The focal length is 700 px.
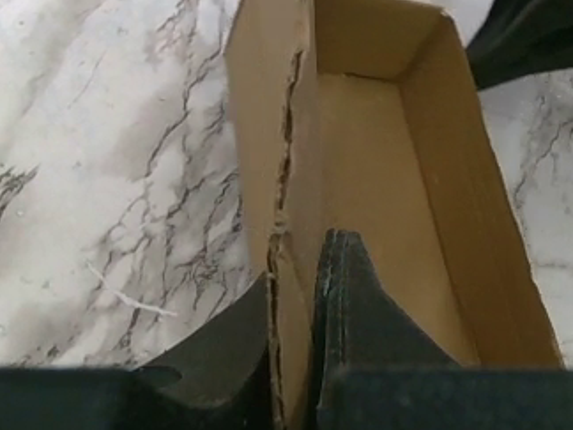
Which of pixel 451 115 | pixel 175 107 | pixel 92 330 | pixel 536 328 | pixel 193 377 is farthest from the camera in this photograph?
pixel 175 107

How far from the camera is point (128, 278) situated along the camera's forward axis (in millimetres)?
292

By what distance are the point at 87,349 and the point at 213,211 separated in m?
0.07

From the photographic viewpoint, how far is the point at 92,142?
1.027 feet

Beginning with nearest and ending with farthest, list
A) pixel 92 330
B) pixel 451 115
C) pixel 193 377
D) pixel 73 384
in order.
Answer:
pixel 73 384, pixel 193 377, pixel 92 330, pixel 451 115

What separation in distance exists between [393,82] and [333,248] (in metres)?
0.21

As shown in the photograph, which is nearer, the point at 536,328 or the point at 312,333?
the point at 312,333

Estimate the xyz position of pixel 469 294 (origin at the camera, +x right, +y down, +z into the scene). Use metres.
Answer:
(0.077, 0.033, 0.289)

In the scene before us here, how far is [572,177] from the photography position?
0.33 meters

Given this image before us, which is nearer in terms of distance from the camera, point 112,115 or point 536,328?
point 536,328

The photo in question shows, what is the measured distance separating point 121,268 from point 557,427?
0.27 m

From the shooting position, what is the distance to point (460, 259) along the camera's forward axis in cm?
29.6

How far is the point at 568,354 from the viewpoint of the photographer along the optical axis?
29.7cm

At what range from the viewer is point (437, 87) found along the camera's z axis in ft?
1.01

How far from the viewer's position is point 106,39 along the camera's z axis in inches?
13.17

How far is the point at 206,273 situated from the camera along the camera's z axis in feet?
0.97

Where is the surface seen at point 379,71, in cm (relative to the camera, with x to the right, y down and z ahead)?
(4.4, -6.8, 32.3)

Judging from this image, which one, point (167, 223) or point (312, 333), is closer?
point (312, 333)

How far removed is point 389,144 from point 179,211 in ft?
0.33

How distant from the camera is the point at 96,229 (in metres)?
0.30

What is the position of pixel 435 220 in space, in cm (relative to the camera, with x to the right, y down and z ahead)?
(6.8, 0.2, 31.2)

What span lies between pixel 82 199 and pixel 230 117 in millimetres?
74

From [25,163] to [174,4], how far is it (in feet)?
0.35
